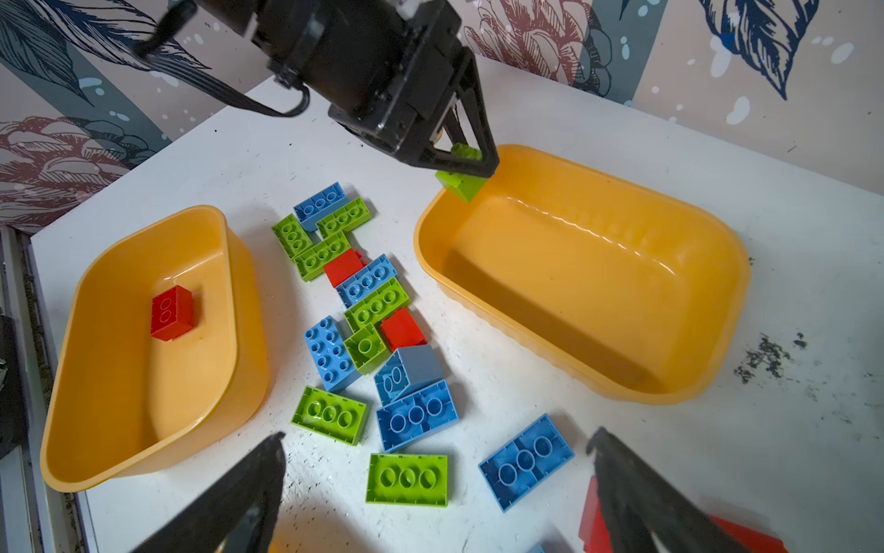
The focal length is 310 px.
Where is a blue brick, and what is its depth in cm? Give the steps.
Pixel: (538, 452)
Edges: (491, 488), (561, 435)
Apparent size = √((561 − 491)² + (488 − 435)²) = 88 px
Actual size ≈ 6.4 cm
Distance = focal length × actual size ÷ apparent size = 310 × 6.4 ÷ 88 = 22.5 cm
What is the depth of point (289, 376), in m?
0.310
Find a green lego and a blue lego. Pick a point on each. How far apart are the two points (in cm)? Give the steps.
Green lego: at (406, 479), depth ≈ 24.6 cm
Blue lego: at (410, 371), depth ≈ 25.6 cm
Offset across the image ≈ 7.6 cm
Depth offset = 25.6 − 24.6 = 1.0 cm
Total distance = √(offset across the image² + depth offset²) = √(7.6² + 1.0²) = 7.7 cm
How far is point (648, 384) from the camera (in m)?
0.252
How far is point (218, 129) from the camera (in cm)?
55.2
